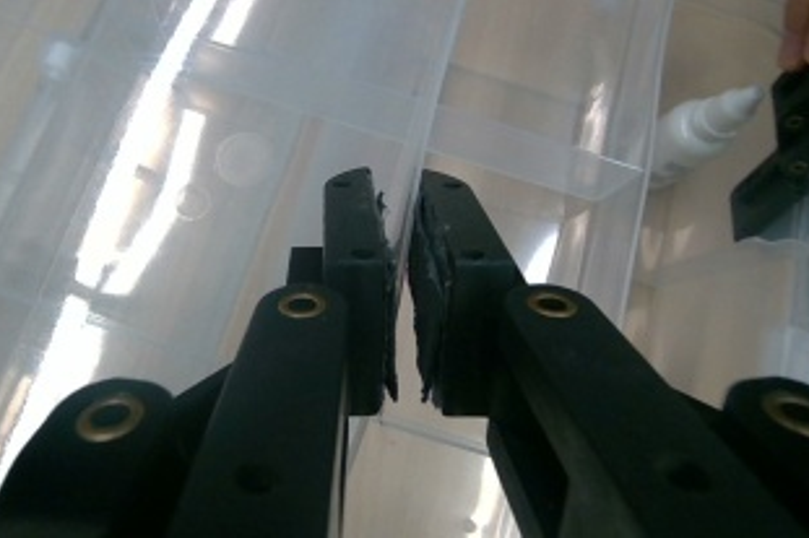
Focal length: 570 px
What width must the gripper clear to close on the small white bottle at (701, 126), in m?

0.029 m

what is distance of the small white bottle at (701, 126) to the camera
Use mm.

255 mm

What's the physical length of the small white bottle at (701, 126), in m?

0.058 m

